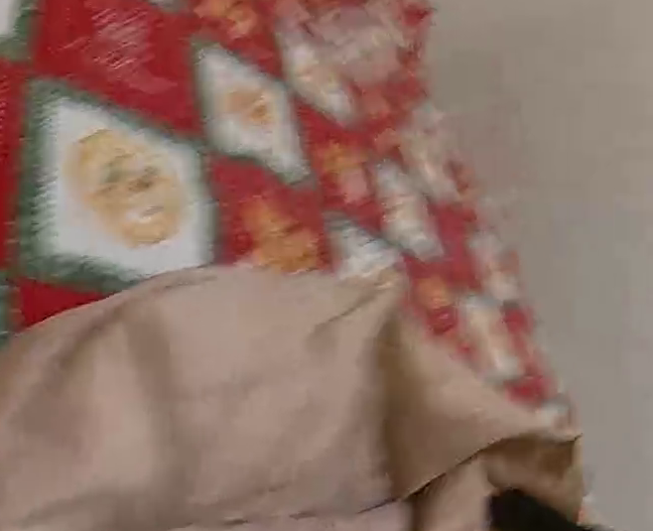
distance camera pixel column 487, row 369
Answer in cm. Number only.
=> 48
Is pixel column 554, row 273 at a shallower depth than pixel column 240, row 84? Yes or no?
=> no
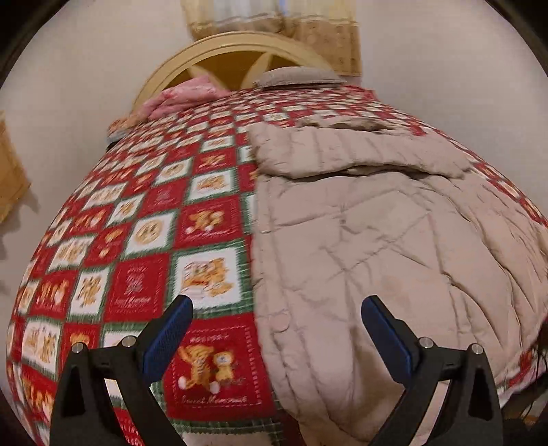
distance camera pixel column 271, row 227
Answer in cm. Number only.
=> 22
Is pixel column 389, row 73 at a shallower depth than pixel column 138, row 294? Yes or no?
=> no
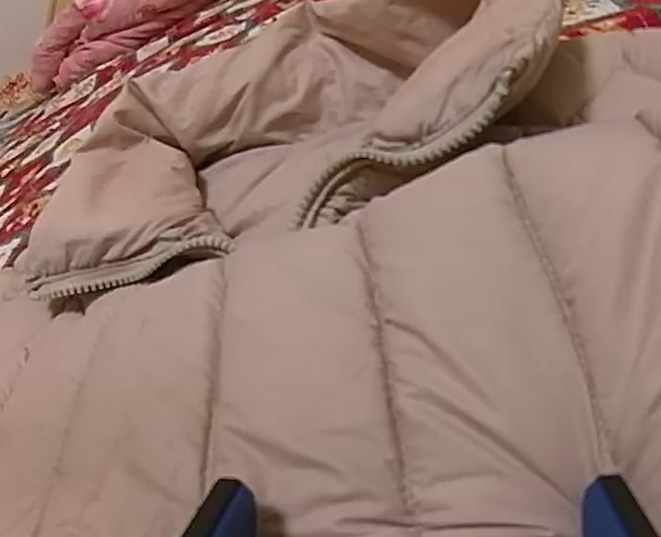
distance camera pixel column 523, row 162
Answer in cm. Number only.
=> 15
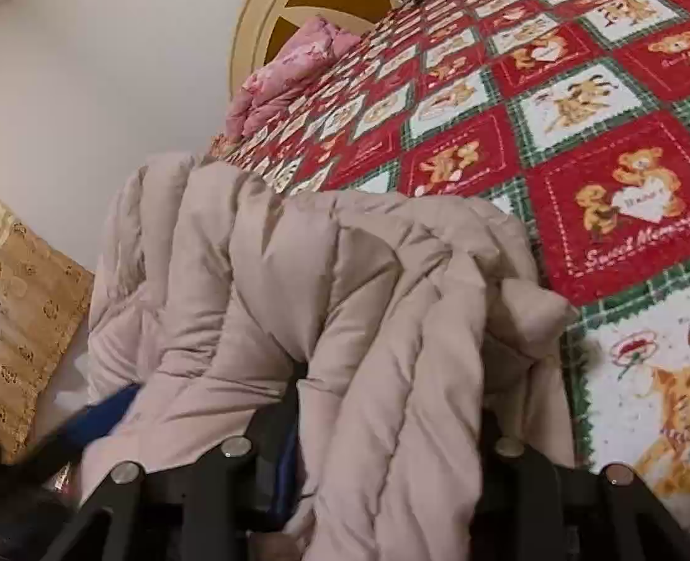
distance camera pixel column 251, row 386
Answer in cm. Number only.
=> 13
